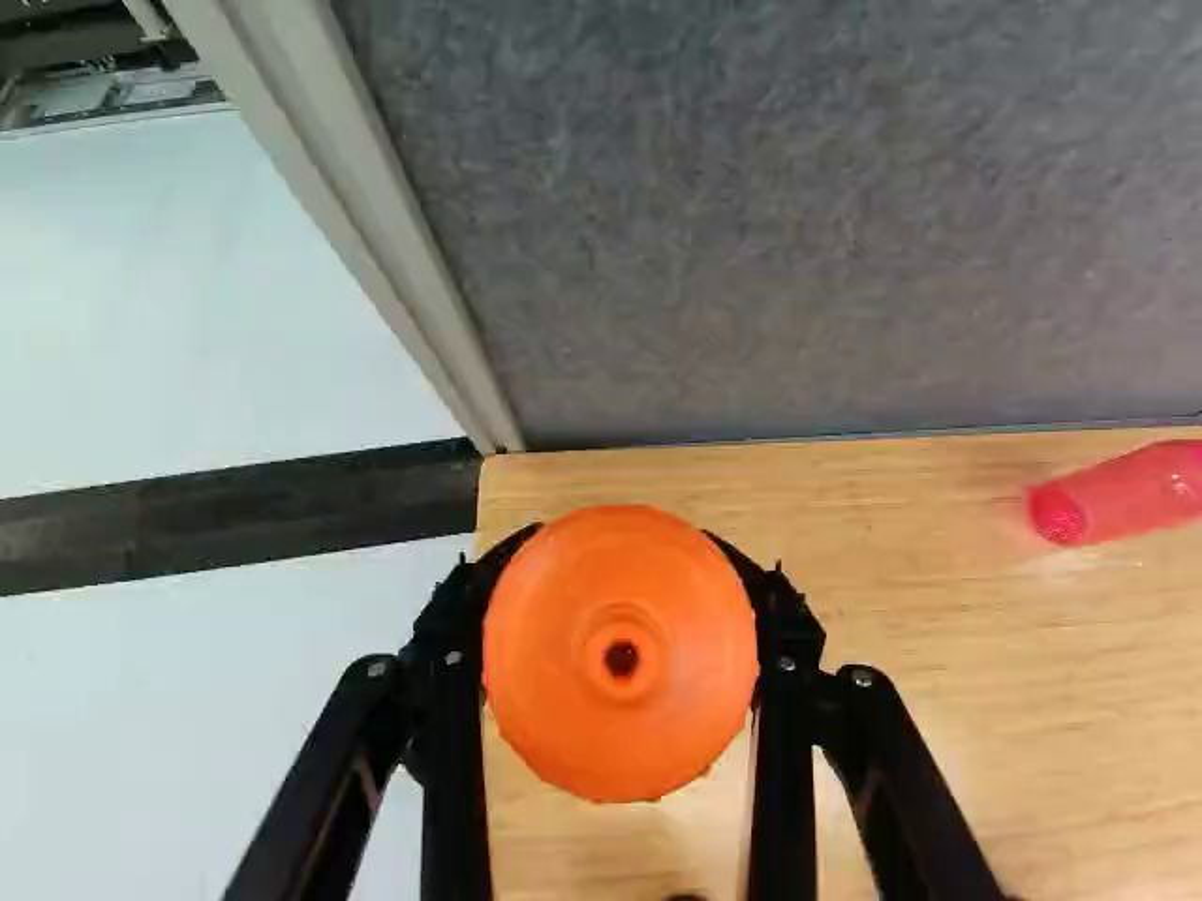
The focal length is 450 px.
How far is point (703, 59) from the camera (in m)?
0.17
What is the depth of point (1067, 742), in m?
0.37
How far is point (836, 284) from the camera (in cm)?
28.3
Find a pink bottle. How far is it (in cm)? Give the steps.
Position in the image: (1086, 507)
Endpoints: (1111, 460), (1129, 533)
Size in pixels = sqrt((1129 - 1111)**2 + (533 - 460)**2) = 75 px
Actual size ~ 6.3 cm
Distance from the camera = focal length * actual size / size in pixels = 450 * 6.3 / 75 = 37.8 cm
